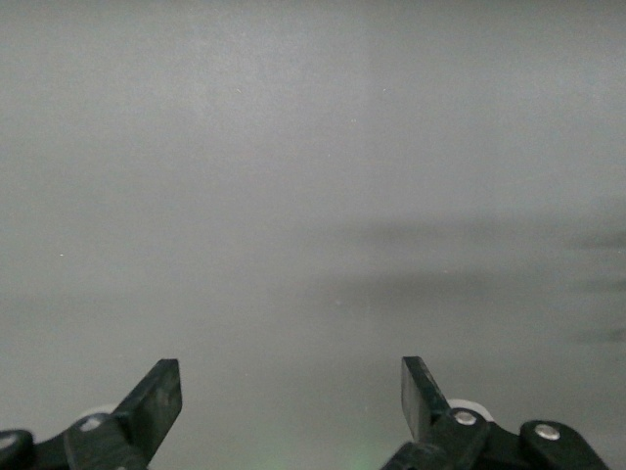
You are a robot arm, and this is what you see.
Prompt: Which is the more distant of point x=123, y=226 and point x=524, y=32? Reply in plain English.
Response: Of point x=123, y=226 and point x=524, y=32, the one sitting further away is point x=123, y=226.

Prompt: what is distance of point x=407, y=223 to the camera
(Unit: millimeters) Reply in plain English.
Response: The photo places point x=407, y=223 at a depth of 510 mm.

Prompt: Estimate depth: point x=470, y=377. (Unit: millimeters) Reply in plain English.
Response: Seen from the camera, point x=470, y=377 lies at a depth of 567 mm.

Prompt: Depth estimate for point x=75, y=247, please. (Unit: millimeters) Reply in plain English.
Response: From where the picture was taken, point x=75, y=247 is about 528 mm away.

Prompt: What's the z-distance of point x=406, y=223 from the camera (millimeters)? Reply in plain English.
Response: The photo places point x=406, y=223 at a depth of 510 mm.

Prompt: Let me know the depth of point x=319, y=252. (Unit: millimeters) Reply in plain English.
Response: From the viewpoint of this photo, point x=319, y=252 is 522 mm away.

